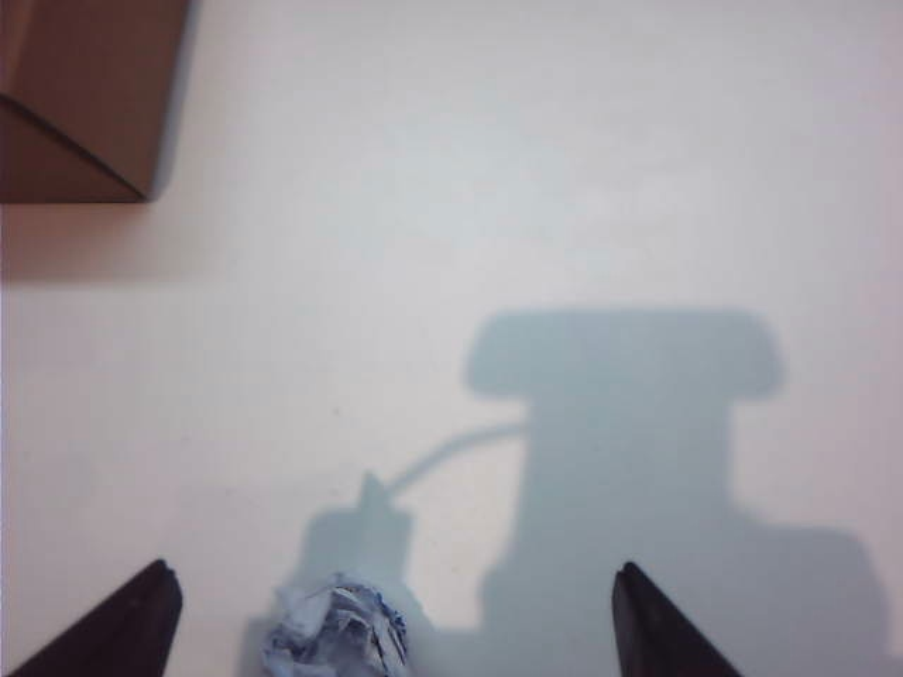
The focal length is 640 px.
**Identify whether the box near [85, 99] is left or right of the gripper in the image.**
left

**what's the in-plane offset to the ball from the tool tip's line
Answer in centimeters.**
2.1 centimetres to the left, 6.1 centimetres down

